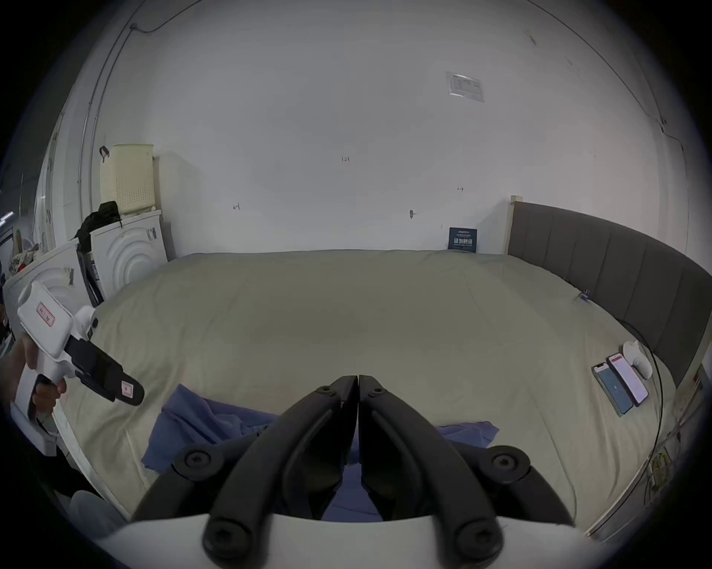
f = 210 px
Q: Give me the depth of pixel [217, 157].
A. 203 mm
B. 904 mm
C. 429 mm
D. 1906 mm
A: B
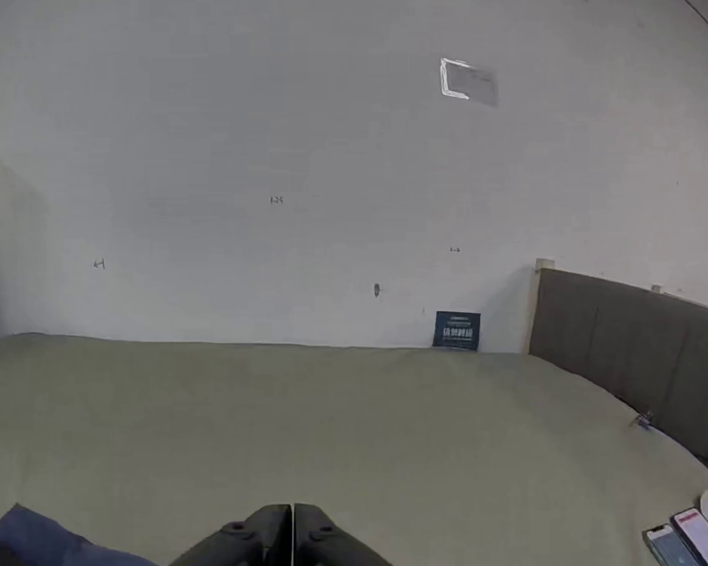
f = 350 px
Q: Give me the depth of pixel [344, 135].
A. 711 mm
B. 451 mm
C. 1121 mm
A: C
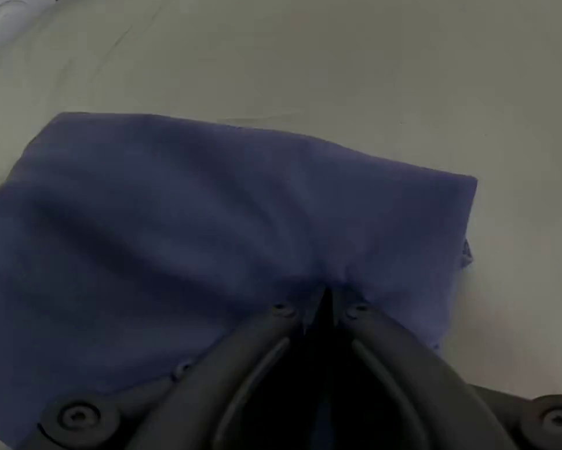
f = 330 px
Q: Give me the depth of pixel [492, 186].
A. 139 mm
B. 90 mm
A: A
